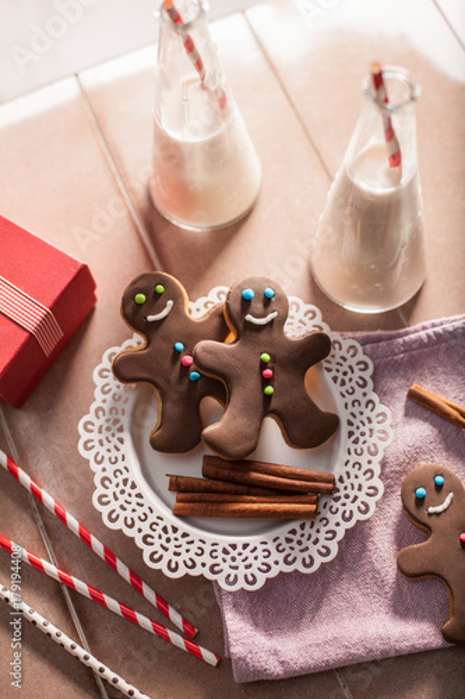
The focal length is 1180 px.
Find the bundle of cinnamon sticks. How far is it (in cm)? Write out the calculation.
Position in the image: (250, 489)
Edge pixels: (171, 489), (334, 488)
Size in pixels = sqrt((334 - 171)^2 + (489 - 488)^2) = 163 px
Physical size: about 10.3 cm
Depth = focal length * physical size / size in pixels = 1180 * 10.3 / 163 = 74.6 cm
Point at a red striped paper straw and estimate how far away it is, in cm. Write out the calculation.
Position in the image: (386, 118)
Edge pixels: (374, 63), (397, 167)
Size in pixels = sqrt((397 - 374)^2 + (167 - 63)^2) = 107 px
Physical size: about 6.1 cm
Depth = focal length * physical size / size in pixels = 1180 * 6.1 / 107 = 67.3 cm
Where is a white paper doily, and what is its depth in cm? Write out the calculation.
Position in the image: (238, 538)
Edge pixels: (95, 494), (388, 443)
Size in pixels = sqrt((388 - 95)^2 + (494 - 443)^2) = 297 px
Physical size: about 19.0 cm
Depth = focal length * physical size / size in pixels = 1180 * 19.0 / 297 = 75.5 cm
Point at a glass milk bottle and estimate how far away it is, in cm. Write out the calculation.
Position in the image: (376, 207)
Edge pixels: (359, 311), (395, 67)
Size in pixels = sqrt((395 - 359)^2 + (311 - 67)^2) = 247 px
Physical size: about 15.1 cm
Depth = focal length * physical size / size in pixels = 1180 * 15.1 / 247 = 72.1 cm
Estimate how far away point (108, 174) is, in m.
0.847
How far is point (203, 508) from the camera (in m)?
0.739
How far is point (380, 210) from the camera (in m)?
0.710
